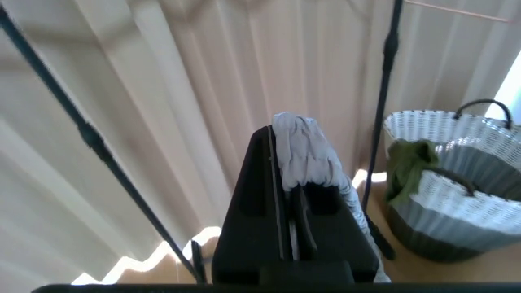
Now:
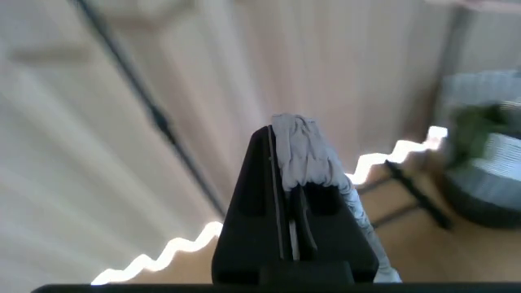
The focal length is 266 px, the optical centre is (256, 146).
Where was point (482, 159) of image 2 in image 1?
[419, 194]
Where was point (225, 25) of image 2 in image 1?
[168, 51]
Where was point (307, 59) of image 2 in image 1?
[258, 88]
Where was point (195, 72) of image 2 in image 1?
[145, 91]
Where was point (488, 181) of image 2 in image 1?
[426, 216]
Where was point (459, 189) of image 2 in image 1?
[403, 221]
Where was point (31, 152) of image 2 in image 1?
out of view
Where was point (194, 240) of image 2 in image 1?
[143, 260]
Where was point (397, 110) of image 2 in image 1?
[351, 141]
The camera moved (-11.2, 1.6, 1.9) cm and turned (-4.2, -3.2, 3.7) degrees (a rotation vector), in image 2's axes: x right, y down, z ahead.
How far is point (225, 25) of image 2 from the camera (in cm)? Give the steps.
Match in image 1: (168, 51)
Lens distortion: small
Without the rotation = (168, 51) rotated by (4.2, 3.2, -3.7) degrees = (175, 36)
Disparity in x = 175 - 225 = -50 px
Pixels from centre = 175 - 256 = -81 px
Depth = (focal length * move right - pixels from centre * move ahead) / disparity = (266 * (-11.2) - (-81) * 1.9) / (-50) = (-2979.2 - (-153.9)) / (-50) = -2825.3 / (-50) = 56.5 cm
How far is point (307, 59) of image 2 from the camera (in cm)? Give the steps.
Match in image 1: (258, 88)
Lens distortion: small
Without the rotation = (258, 88) rotated by (4.2, 3.2, -3.7) degrees = (269, 67)
Disparity in x = 269 - 307 = -38 px
Pixels from centre = 269 - 256 = 13 px
Depth = (focal length * move right - pixels from centre * move ahead) / disparity = (266 * (-11.2) - 13 * 1.9) / (-38) = (-2979.2 - 24.7) / (-38) = -3003.9 / (-38) = 79.0 cm
